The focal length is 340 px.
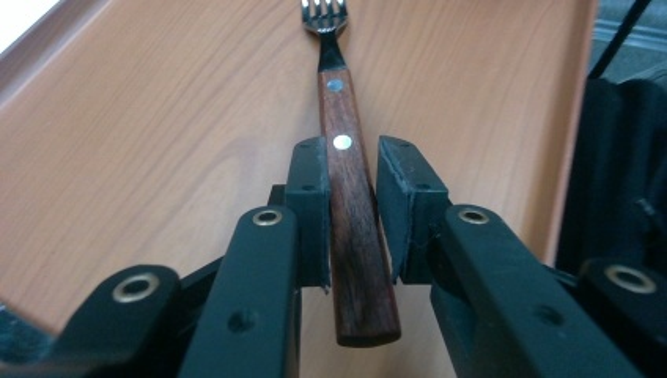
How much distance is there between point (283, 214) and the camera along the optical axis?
0.08 meters

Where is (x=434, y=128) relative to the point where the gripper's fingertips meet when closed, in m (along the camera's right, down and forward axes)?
(0.039, -0.021, 0.038)

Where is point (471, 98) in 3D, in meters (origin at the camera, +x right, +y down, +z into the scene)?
(0.061, -0.040, 0.151)

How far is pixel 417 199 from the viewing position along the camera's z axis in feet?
0.26

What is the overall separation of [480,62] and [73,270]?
0.20 m

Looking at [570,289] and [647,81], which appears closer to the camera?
[570,289]

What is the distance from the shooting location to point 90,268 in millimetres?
130

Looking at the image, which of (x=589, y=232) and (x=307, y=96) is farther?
(x=589, y=232)

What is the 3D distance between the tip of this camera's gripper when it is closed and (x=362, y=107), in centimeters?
5.7

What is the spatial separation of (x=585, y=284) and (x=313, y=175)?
61 mm

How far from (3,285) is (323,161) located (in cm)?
13.5

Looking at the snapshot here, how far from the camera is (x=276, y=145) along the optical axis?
0.15 meters

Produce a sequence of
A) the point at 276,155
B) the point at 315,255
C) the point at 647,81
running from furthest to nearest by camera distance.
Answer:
1. the point at 647,81
2. the point at 276,155
3. the point at 315,255

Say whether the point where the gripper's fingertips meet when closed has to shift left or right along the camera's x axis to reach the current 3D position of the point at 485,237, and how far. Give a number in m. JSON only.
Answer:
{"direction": "right", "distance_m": 0.026}

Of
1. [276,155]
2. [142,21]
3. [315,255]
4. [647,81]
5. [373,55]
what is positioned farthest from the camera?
[647,81]

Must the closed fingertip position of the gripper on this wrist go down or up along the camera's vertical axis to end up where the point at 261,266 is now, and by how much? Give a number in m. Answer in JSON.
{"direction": "down", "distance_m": 0.019}

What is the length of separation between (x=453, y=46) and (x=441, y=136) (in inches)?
2.11

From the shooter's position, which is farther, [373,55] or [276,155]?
[373,55]

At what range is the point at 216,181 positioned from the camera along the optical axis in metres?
0.14

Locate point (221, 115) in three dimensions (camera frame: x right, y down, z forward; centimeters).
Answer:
(-5.2, -3.4, 15.8)

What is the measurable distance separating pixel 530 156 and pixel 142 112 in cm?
17.4

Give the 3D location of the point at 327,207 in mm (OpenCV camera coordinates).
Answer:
(-1, 4, 84)

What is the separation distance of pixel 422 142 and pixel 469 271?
8.8 cm

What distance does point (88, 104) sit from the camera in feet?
0.55

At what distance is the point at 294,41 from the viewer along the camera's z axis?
0.17 metres

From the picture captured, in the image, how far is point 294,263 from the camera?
6.5 cm

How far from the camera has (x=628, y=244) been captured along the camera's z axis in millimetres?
198
